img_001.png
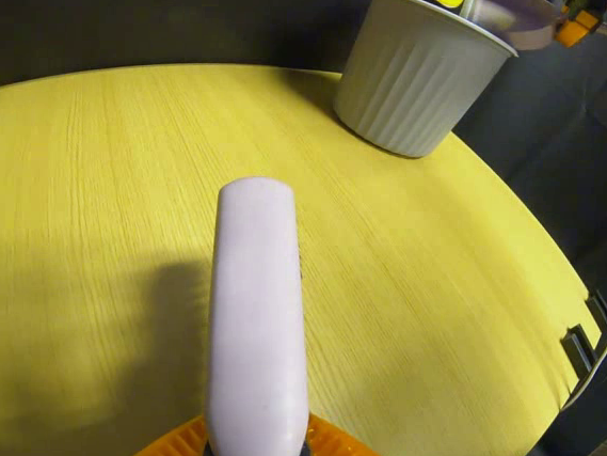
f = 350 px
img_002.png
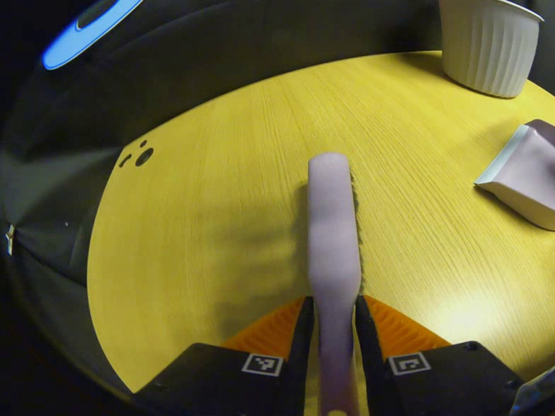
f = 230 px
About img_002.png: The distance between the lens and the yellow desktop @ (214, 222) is 25.0 cm.
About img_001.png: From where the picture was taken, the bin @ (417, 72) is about 37.7 cm away.
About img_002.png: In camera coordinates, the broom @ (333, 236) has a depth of 14.0 cm.
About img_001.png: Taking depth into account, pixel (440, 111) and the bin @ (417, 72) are 7.1 cm apart.
